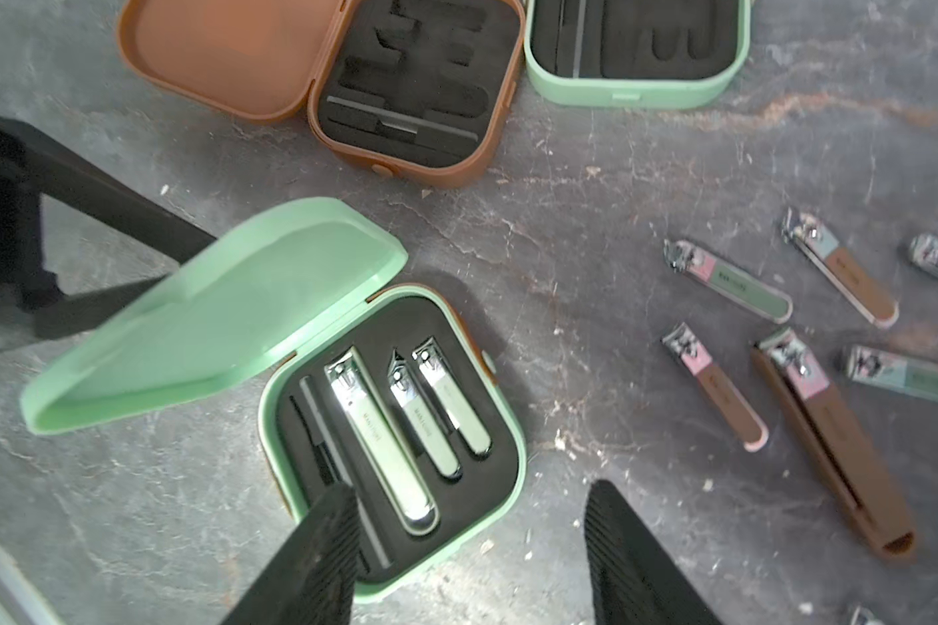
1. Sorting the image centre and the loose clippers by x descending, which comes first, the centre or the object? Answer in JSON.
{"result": "the object"}
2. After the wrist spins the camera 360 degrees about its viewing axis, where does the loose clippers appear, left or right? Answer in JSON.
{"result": "right"}
